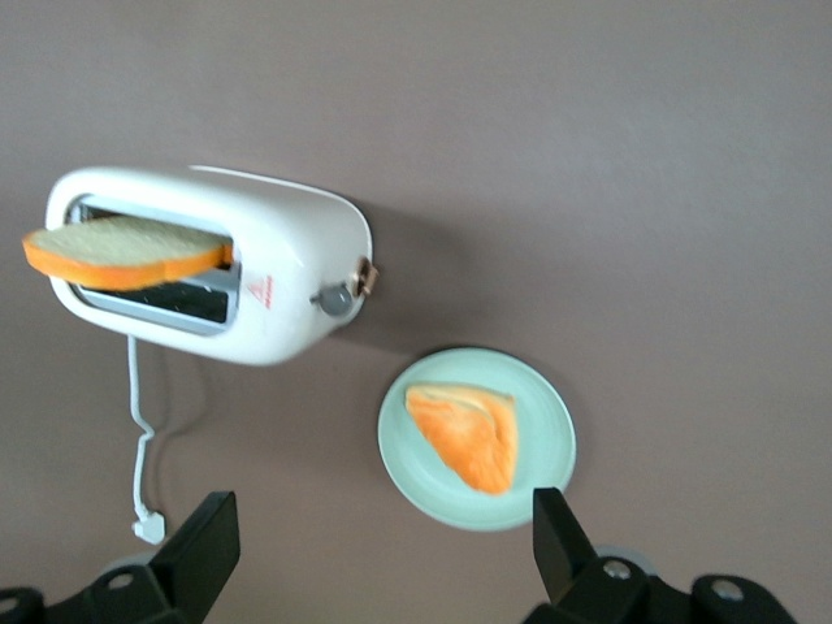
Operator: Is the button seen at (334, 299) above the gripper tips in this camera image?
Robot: yes
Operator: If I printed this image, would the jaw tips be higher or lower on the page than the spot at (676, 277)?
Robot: lower
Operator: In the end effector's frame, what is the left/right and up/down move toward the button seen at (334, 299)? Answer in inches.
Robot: left by 2.2in, then up by 1.4in
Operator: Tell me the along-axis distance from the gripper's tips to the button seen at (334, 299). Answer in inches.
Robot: 8.9in
